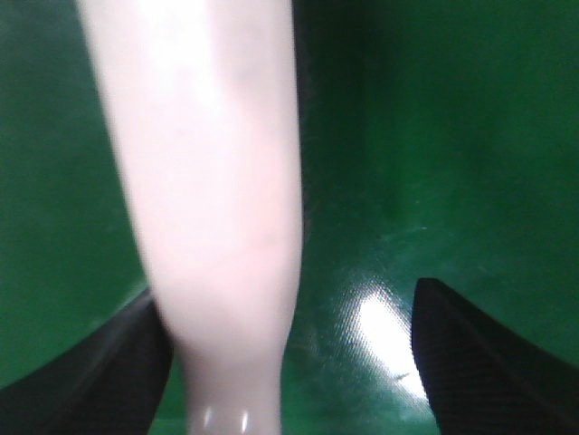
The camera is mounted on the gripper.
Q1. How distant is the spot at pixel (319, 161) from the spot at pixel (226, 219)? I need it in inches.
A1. 2.5 inches

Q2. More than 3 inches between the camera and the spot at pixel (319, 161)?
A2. Yes

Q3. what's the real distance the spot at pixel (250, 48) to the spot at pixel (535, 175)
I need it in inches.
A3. 4.4 inches

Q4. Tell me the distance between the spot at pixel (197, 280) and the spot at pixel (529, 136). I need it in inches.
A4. 4.5 inches

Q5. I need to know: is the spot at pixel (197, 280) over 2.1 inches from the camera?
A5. Yes

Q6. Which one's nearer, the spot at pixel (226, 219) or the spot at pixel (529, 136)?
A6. The spot at pixel (226, 219)

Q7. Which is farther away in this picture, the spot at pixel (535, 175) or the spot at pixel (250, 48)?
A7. The spot at pixel (535, 175)

